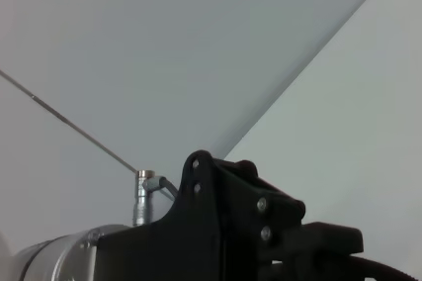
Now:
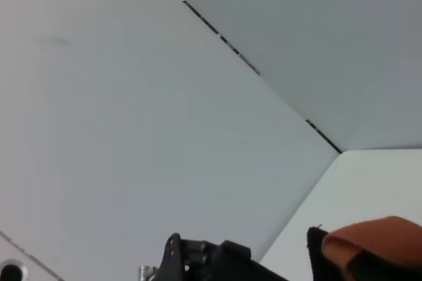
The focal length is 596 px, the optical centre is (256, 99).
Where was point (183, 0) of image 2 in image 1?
out of view
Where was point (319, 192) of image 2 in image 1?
[366, 12]
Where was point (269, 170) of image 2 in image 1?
out of view
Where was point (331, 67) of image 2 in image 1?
out of view
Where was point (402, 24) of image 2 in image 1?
out of view
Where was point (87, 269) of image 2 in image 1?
[68, 86]
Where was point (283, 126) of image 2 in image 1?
out of view
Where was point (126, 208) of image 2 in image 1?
[118, 13]
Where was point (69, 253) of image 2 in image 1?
[45, 65]
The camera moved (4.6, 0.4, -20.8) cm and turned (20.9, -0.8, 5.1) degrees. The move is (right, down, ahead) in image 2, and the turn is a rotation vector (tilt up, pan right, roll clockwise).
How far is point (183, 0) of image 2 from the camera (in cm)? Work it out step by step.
Match in image 1: out of view, so can't triangulate
Depth: about 89.8 cm
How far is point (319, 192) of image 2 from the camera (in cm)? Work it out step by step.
Match in image 1: (366, 12)
Lens distortion: small
With the camera's turn undone = (366, 12) rotated by (-20.9, 0.8, -5.1) degrees = (378, 222)
Disparity in x = 378 - 319 = 59 px
Pixels from centre = 378 - 256 = 122 px
Depth = (focal length * move right - pixels from centre * move ahead) / disparity = (596 * 4.6 - 122 * (-20.8)) / 59 = (2741.6 - (-2537.6)) / 59 = 5279.2 / 59 = 89.5 cm
